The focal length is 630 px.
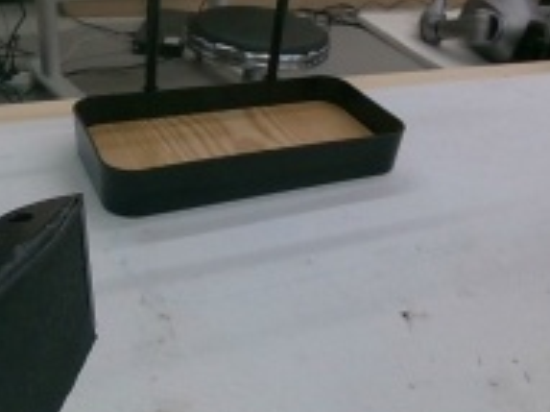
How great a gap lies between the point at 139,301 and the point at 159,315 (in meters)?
0.013

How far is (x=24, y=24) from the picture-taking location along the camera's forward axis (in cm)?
243.6

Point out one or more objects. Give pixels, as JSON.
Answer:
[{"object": "black tray", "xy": [237, 151]}]

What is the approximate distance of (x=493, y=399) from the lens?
266 mm

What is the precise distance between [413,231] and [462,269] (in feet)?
0.124

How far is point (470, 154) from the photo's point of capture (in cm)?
45.6

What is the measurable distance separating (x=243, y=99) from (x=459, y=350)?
0.242 metres

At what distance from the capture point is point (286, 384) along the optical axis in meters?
0.260

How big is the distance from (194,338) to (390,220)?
15.0cm

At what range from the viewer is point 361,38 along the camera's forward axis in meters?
2.728

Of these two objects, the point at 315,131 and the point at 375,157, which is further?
the point at 315,131

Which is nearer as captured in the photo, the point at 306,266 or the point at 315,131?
the point at 306,266

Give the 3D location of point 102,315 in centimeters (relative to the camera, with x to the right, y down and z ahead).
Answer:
(-7.8, 5.0, 28.2)

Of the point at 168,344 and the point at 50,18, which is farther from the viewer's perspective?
the point at 50,18

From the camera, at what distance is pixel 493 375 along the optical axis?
27.7 centimetres

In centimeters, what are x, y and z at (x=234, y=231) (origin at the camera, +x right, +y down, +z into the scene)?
(-2.2, 1.4, 34.6)

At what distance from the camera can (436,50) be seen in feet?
8.517

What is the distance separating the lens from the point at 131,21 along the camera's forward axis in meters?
2.579
